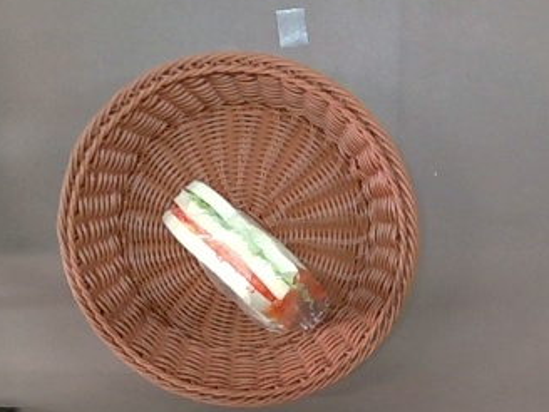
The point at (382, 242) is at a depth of 56.0 cm.
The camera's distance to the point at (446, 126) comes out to 58.0 cm.
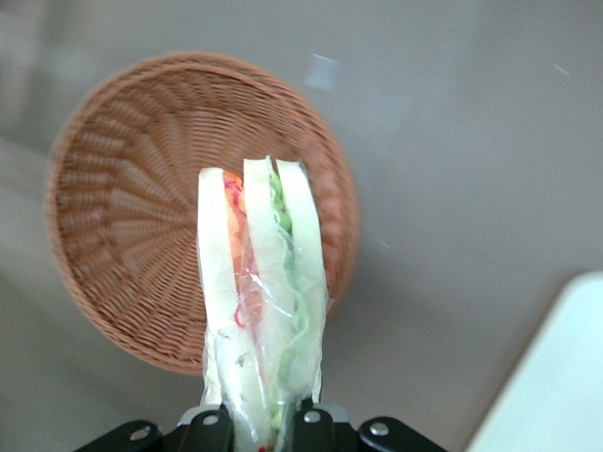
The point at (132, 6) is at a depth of 39.9 cm.
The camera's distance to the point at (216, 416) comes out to 11.3 cm.
